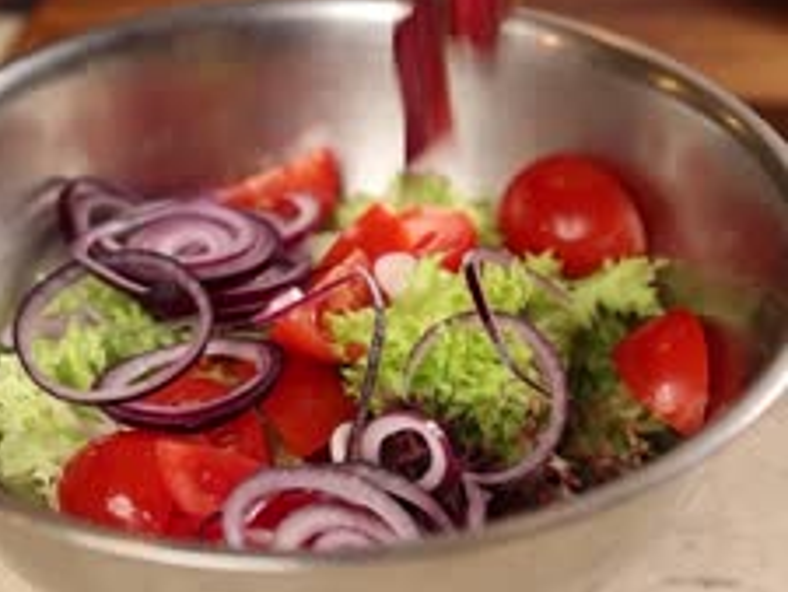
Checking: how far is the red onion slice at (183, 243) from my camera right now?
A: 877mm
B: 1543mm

A

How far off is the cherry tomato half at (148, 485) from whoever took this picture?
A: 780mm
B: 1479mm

A

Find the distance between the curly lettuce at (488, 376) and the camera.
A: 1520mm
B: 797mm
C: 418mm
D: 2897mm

B

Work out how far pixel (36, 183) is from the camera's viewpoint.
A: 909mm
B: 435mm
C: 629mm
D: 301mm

A

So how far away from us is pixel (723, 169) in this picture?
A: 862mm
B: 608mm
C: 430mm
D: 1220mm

A

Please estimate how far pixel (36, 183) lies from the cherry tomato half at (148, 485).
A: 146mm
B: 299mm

A

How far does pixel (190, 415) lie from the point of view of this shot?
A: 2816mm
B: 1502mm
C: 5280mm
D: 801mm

D

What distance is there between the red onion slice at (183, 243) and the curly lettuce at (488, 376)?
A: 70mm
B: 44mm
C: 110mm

C

